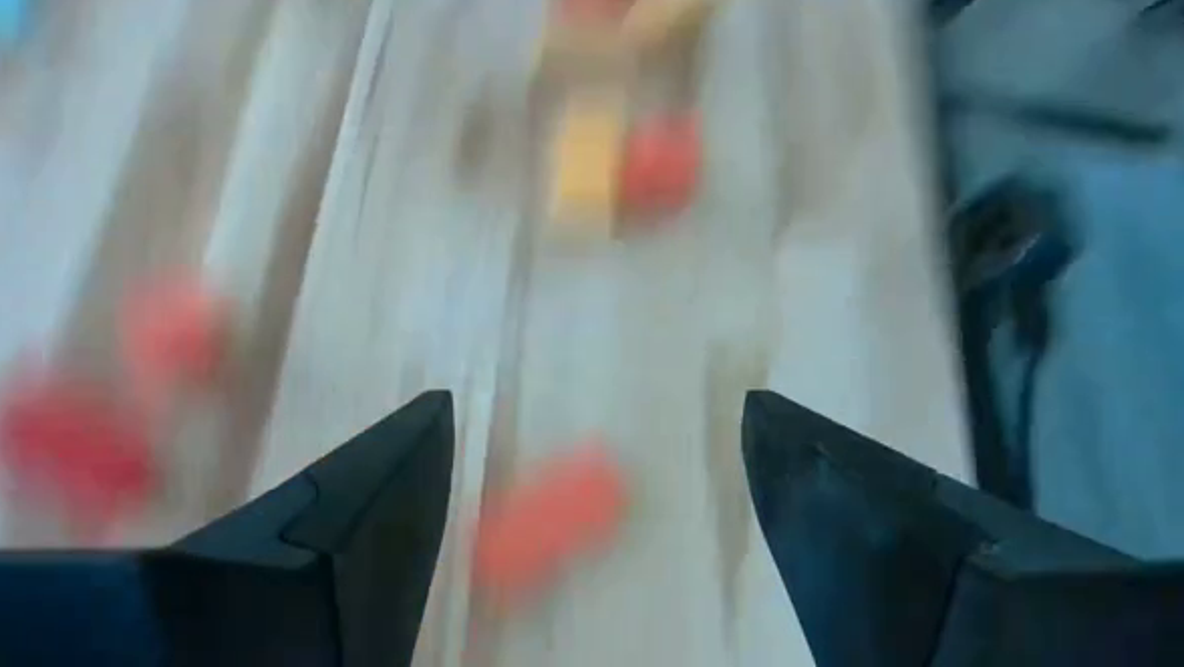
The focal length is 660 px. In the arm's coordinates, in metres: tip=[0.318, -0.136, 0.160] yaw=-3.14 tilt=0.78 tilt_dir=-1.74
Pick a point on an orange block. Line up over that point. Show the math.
Orange block: at (552, 518)
Where the gripper would land: (507, 523)
Offset right in the picture ≈ 0.018 m
Offset up in the picture ≈ 0.003 m
Picture right, in the arm's axes = (cos(yaw), sin(yaw)) = (cos(-3.14), sin(-3.14)) = (-1.000, -0.002)
Picture up, in the arm's axes = (-sin(yaw), cos(yaw)) = (0.002, -1.000)
Move = offset right · picture right + offset up · picture up = 0.018 · (-1.000, -0.002) + 0.003 · (0.002, -1.000) = (-0.018, -0.003) m
Goal = tip + move = (0.318, -0.136) + (-0.018, -0.003) = (0.300, -0.139) m
Distance to move = √((-0.018)² + (-0.003)²) = 0.018 m
Already lined up (within 0.02 m)? 0.018 < 0.02, so yes
